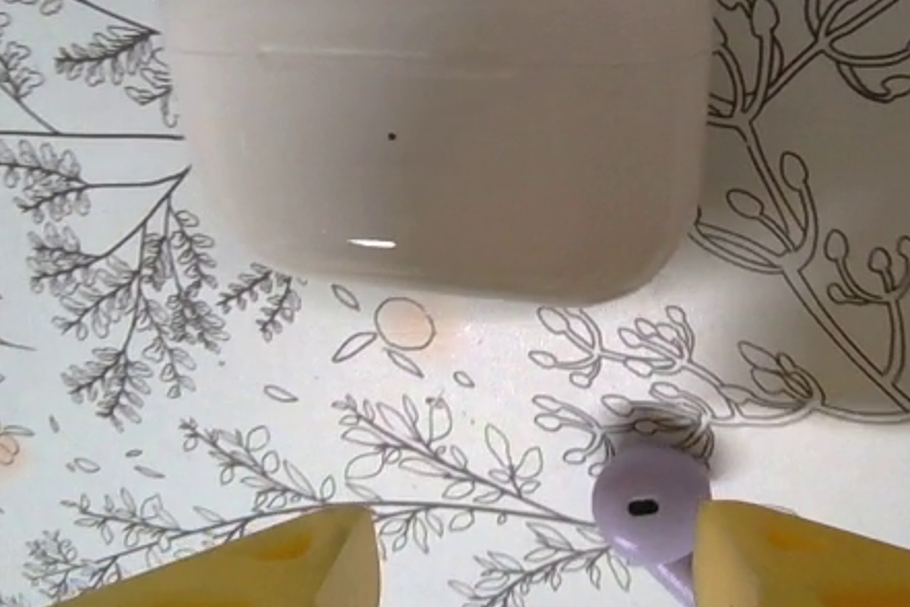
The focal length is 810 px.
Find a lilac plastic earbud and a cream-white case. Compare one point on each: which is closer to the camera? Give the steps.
Lilac plastic earbud: pixel (651, 490), depth ≈ 10.6 cm
Cream-white case: pixel (444, 87), depth ≈ 7.9 cm
Comparison: 7.9 < 10.6
Closer to the camera: cream-white case
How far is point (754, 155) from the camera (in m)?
0.094
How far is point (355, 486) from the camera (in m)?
0.133
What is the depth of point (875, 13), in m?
0.084
